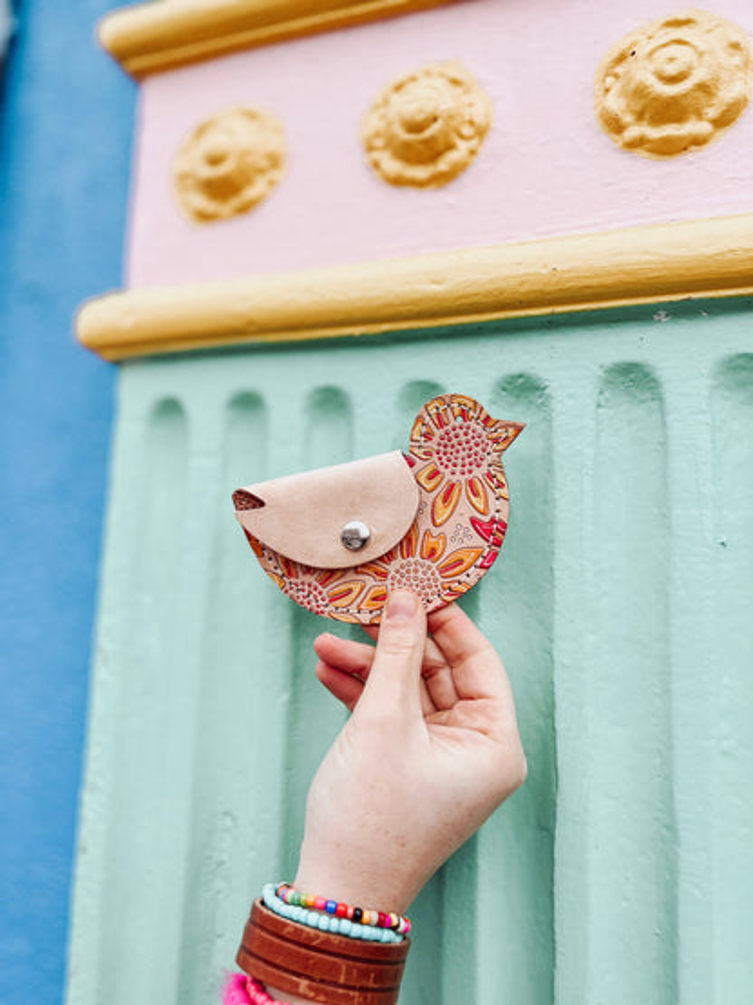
Before I go further, how long is the leather coin purse at (390, 518)? No need to be exact.

Approx. 110 mm

Compute the norm of the vector from the colorful beaded bracelet at (324, 918) to the leather coin purse at (390, 518). No need to be exact.

Approx. 147 mm

From end to end, how long is the cream leather flap at (332, 509)? No need to be exact.

Approx. 68 mm

